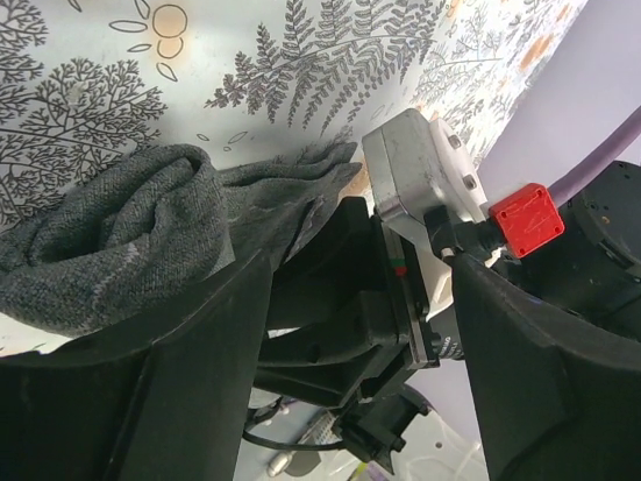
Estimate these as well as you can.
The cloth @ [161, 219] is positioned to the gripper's left.
